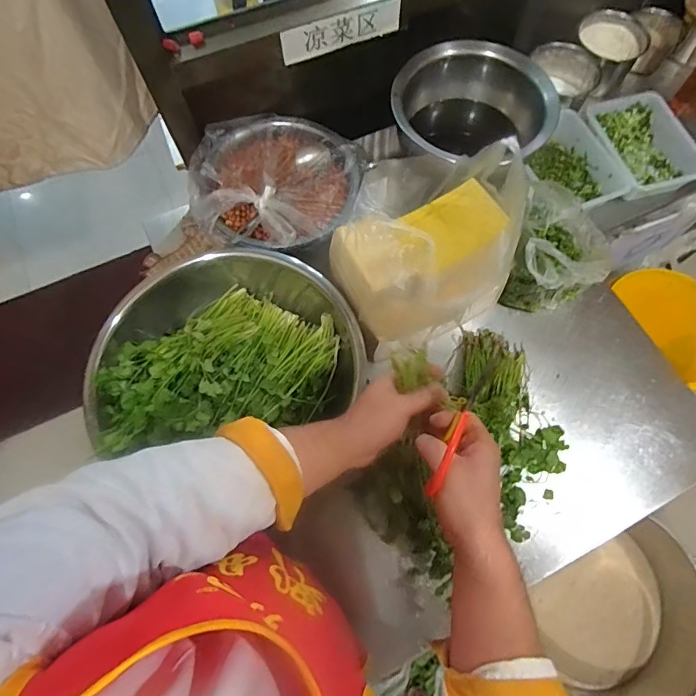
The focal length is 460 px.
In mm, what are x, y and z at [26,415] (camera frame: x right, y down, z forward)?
(-1247, 261, 1847)

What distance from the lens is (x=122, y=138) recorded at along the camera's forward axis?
755mm

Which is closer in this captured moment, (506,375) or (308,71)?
(506,375)

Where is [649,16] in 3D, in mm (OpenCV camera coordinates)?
(659, -723, 957)

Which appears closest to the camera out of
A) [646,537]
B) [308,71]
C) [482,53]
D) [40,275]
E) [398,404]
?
[398,404]

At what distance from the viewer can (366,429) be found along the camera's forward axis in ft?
1.649

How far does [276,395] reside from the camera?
671 mm

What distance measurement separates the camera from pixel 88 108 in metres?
0.674

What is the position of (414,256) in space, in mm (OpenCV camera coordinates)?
(90, -123, 613)

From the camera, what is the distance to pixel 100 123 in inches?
27.79

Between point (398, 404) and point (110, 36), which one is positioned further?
point (110, 36)

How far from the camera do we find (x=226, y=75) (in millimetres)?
741

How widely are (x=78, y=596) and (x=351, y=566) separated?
0.447m

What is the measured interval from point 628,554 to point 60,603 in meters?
1.245

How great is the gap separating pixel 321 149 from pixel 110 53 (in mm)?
344

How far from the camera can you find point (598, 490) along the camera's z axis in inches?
27.97

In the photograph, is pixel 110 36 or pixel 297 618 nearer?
pixel 297 618

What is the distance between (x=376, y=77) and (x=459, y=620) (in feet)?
3.154

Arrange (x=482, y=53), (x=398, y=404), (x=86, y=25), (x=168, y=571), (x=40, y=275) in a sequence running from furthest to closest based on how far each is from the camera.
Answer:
(x=40, y=275), (x=482, y=53), (x=86, y=25), (x=398, y=404), (x=168, y=571)

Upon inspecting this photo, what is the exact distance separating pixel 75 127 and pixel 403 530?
2.496 feet

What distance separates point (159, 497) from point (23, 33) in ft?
1.914

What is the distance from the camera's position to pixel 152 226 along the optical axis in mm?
862

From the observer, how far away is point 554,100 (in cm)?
73.6
